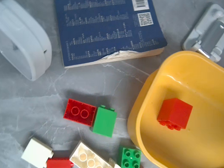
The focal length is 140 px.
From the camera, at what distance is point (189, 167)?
0.277 m

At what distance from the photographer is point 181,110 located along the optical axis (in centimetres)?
25.6

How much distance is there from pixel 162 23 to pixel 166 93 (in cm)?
13.0

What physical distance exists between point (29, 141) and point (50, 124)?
0.144 ft

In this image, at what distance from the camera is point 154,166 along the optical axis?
0.264 m

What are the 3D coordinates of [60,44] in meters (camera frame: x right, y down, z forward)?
(-0.096, -0.067, 0.256)

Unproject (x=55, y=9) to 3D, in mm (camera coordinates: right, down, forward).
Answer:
(-104, -125, 257)

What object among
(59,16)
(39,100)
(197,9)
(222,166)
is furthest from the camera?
(197,9)

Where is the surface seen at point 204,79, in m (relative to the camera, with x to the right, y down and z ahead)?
(0.151, -0.005, 0.279)

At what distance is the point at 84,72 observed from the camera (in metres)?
0.259

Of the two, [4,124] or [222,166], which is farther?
[222,166]

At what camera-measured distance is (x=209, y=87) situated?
11.47 inches

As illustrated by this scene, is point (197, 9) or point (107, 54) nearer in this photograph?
point (107, 54)

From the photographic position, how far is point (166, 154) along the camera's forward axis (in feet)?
0.883

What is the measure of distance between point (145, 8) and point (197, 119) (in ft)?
0.719

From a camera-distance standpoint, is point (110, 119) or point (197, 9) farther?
point (197, 9)

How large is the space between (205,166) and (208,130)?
6.0 centimetres

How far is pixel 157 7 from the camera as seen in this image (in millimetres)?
325

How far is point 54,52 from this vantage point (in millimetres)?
251

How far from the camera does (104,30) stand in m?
0.272

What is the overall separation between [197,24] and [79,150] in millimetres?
315

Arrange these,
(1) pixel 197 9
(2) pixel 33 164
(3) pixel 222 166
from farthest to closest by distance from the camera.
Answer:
(1) pixel 197 9 > (3) pixel 222 166 > (2) pixel 33 164

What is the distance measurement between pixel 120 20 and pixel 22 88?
211 millimetres
